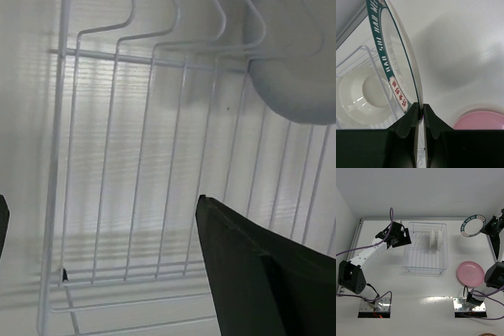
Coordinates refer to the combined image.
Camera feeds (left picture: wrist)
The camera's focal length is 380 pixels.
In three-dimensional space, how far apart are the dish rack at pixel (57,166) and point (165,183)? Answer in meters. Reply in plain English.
The distance is about 0.105 metres.
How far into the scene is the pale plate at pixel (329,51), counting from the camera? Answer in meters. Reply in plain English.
Maybe 0.270 metres.
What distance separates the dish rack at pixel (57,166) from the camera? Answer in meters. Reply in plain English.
Its depth is about 0.302 metres.
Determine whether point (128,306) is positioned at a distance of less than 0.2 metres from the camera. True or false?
False
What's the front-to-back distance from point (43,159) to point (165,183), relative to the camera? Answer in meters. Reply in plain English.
Roughly 0.057 metres farther from the camera.
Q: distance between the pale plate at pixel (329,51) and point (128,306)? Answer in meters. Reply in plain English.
It comes to 0.281 metres.
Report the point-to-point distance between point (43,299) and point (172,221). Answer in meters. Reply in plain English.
About 0.139 metres.
